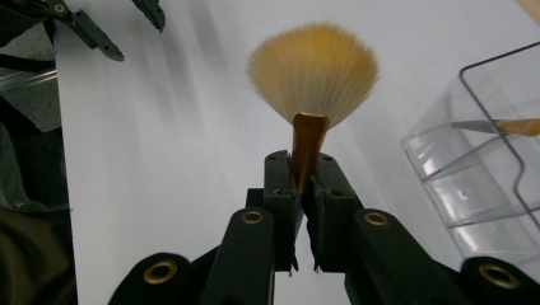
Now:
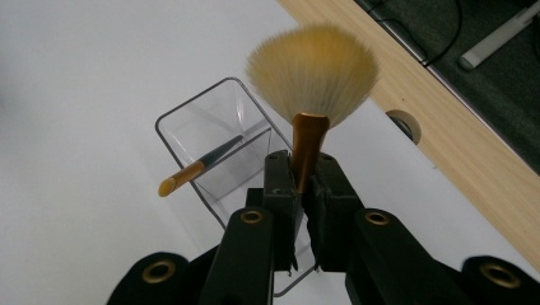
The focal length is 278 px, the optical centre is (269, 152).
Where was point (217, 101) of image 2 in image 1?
[509, 71]
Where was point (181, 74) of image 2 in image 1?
[392, 53]
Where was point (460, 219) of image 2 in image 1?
out of view
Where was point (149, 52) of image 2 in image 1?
[361, 28]
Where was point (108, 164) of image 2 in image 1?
hidden
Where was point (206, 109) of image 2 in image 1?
[492, 78]
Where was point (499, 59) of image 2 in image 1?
out of view
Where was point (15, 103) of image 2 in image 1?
[235, 50]
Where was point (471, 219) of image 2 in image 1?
out of view
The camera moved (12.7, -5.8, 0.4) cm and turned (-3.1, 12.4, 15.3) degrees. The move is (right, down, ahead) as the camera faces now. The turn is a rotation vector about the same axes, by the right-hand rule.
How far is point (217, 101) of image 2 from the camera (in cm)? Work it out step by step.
Same point in image 1: (509, 71)
Lens distortion: small
Without the rotation = (509, 71) rotated by (3.1, -12.4, -15.3) degrees = (397, 20)
Parallax in x = 397 - 217 = 180 px
Pixels from centre = 397 - 269 = 128 px
Depth = (focal length * move right - pixels from centre * move ahead) / parallax = (278 * 12.7 - 128 * 0.4) / 180 = (3530.6 - 51.2) / 180 = 3479.4 / 180 = 19.3 cm
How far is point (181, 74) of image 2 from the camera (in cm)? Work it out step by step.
Same point in image 1: (392, 53)
Lens distortion: small
Without the rotation = (392, 53) rotated by (3.1, -12.4, -15.3) degrees = (297, 22)
Parallax in x = 297 - 181 = 116 px
Pixels from centre = 297 - 269 = 28 px
Depth = (focal length * move right - pixels from centre * move ahead) / parallax = (278 * 12.7 - 28 * 0.4) / 116 = (3530.6 - 11.2) / 116 = 3519.4 / 116 = 30.3 cm
